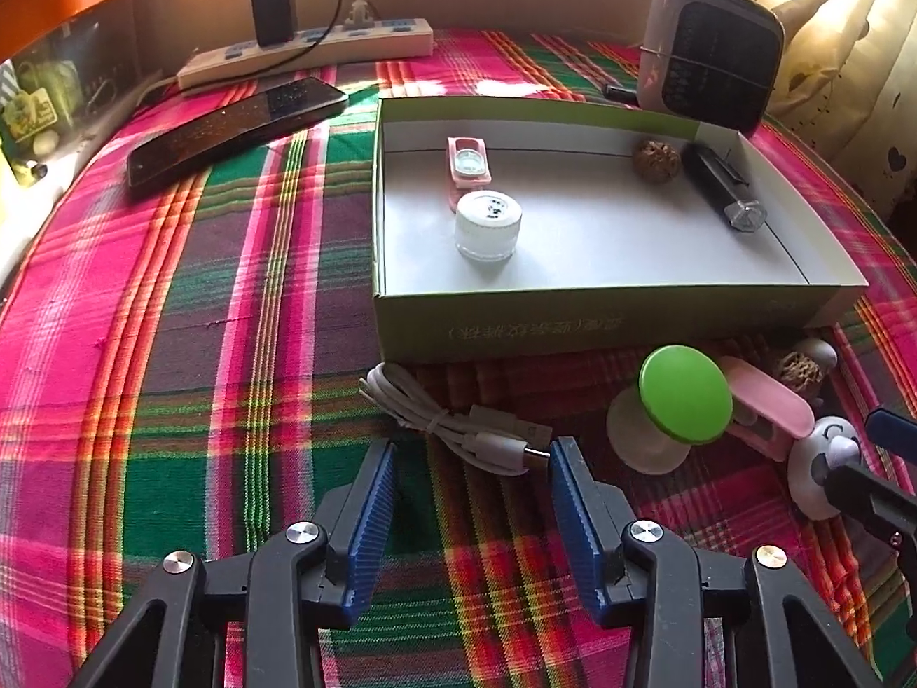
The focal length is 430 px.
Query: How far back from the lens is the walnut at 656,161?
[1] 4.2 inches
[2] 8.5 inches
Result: 2
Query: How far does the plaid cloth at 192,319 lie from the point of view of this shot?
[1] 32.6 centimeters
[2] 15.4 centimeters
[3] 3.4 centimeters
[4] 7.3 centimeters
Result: 2
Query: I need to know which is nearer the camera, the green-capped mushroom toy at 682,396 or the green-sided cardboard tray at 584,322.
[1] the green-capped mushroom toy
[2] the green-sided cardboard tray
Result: 1
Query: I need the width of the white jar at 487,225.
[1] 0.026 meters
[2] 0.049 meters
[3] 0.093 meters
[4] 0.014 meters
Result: 1
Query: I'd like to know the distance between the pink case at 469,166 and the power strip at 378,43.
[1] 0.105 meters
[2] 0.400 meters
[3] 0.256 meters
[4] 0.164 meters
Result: 3
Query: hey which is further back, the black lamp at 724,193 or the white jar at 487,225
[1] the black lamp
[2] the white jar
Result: 1
